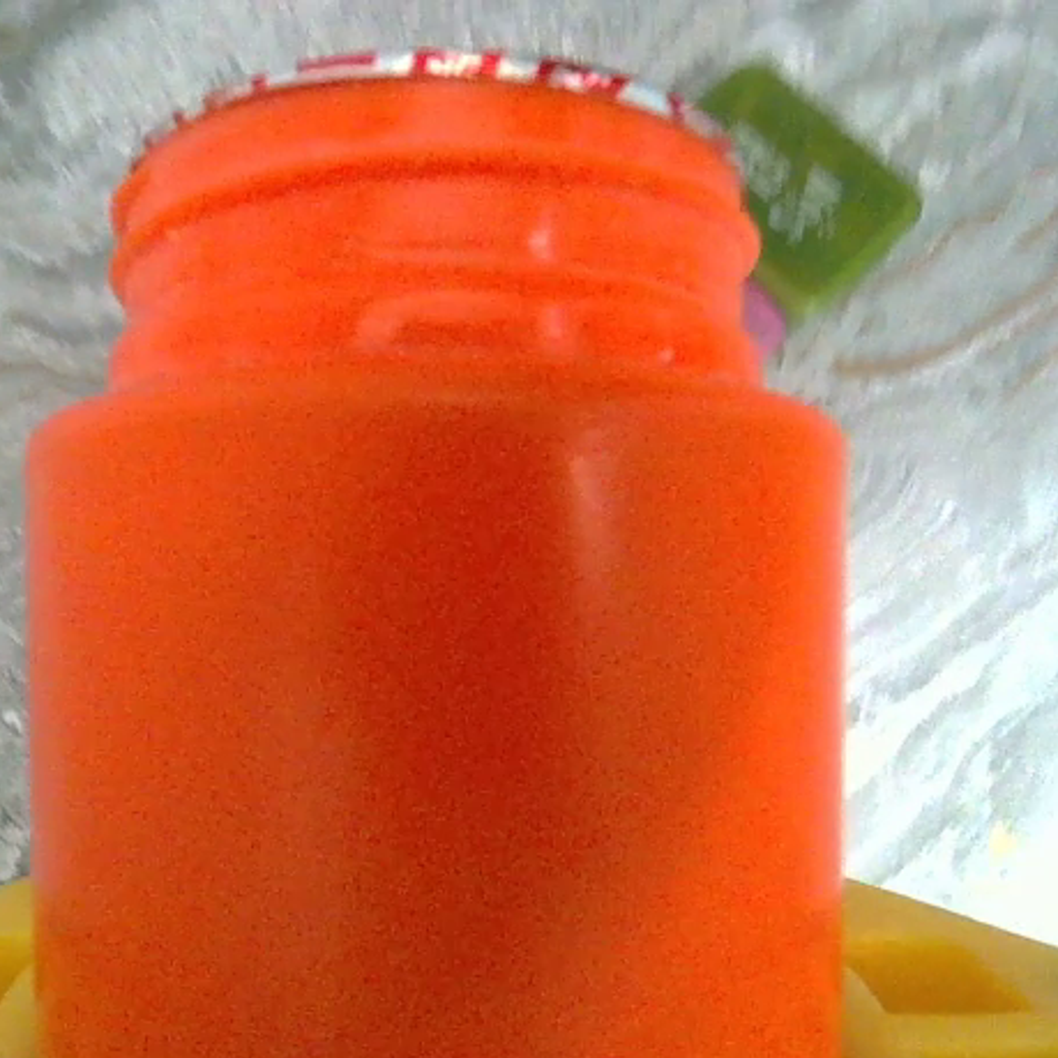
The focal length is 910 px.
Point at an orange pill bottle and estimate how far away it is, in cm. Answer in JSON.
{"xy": [432, 692], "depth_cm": 4.9}
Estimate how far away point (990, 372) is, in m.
0.16
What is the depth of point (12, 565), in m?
0.18
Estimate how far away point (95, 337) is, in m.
0.18
